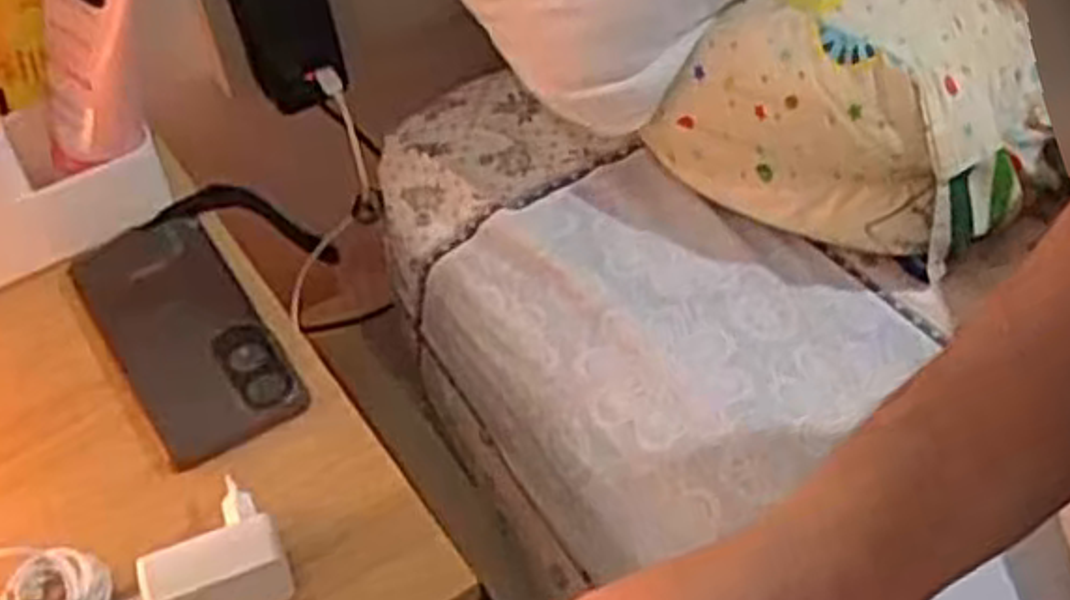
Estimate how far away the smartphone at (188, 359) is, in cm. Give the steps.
Edge pixels: (129, 230), (248, 442)
Actual size across the view ≈ 13.5 cm
Size in pixels = √((248 − 129)² + (442 − 230)²) = 243 px
Focal length ≈ 1220 px
Depth = focal length × actual size / size in pixels = 1220 × 13.5 / 243 = 67.8 cm
